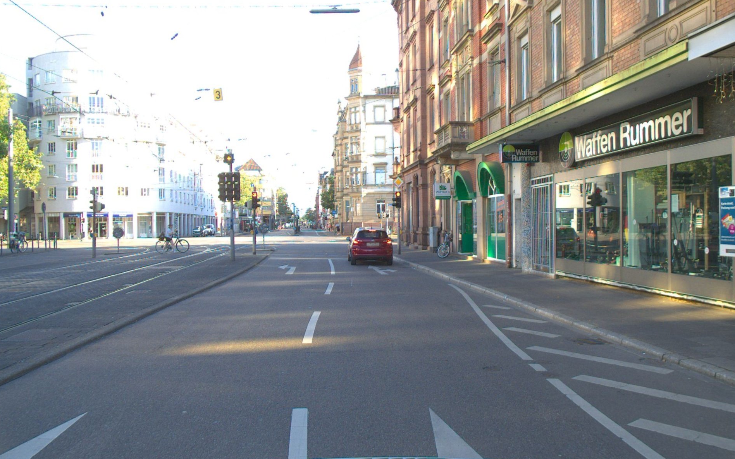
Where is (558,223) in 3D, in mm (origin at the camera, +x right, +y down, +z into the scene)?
(5094, -161, 16629)

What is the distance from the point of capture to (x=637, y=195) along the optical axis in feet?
43.1

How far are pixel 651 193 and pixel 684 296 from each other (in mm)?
2636

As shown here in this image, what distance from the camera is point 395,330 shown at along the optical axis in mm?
9241

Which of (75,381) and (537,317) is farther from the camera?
(537,317)

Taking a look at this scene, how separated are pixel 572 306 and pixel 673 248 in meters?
2.08

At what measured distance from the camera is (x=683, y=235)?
12541mm

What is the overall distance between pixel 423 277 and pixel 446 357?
38.8 ft

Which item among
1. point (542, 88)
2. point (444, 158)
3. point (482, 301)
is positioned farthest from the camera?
point (444, 158)

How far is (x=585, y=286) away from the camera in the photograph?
581 inches

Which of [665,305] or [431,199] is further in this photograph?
[431,199]

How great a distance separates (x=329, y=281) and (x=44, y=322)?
28.8ft

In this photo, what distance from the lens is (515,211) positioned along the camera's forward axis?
2069 centimetres

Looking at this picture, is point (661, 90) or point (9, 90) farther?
point (9, 90)

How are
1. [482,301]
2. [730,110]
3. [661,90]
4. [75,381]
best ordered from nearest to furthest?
1. [75,381]
2. [730,110]
3. [661,90]
4. [482,301]

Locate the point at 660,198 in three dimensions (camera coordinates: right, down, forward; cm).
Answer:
(628, -64, 1335)

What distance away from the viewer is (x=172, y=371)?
22.1ft

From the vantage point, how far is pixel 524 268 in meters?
18.8

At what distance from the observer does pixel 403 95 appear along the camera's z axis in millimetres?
41138

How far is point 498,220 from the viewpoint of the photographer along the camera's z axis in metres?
22.6

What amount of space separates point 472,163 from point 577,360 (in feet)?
61.1

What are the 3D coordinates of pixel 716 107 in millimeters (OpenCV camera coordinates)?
(5716, -1901, 10185)

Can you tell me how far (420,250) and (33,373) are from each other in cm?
2944
